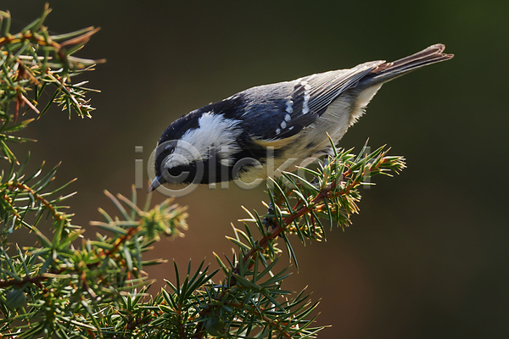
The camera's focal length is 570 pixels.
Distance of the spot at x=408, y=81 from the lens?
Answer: Approx. 24.1 cm.
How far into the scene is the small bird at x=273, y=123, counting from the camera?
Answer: Approx. 18.7 cm.
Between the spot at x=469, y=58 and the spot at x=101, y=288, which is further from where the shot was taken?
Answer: The spot at x=469, y=58.
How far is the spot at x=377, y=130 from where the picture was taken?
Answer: Approx. 24.0 cm.
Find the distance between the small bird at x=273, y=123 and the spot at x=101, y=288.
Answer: Approx. 10.6 cm.
